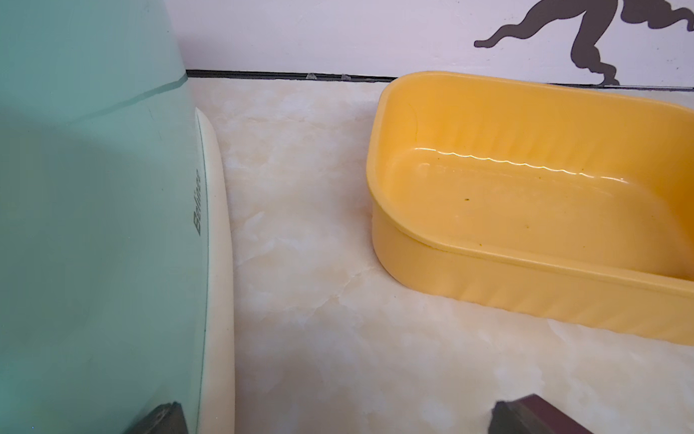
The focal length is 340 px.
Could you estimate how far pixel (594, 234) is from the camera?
Pixel (594, 234) sits about 25.5 cm away.

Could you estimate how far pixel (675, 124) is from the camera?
Pixel (675, 124) sits about 25.5 cm away.

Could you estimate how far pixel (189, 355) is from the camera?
Pixel (189, 355) sits about 13.0 cm away.

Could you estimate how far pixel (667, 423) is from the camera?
Pixel (667, 423) sits about 17.8 cm away.

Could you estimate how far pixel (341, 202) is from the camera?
Pixel (341, 202) sits about 26.2 cm away.

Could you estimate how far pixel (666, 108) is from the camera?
Pixel (666, 108) sits about 25.4 cm away.

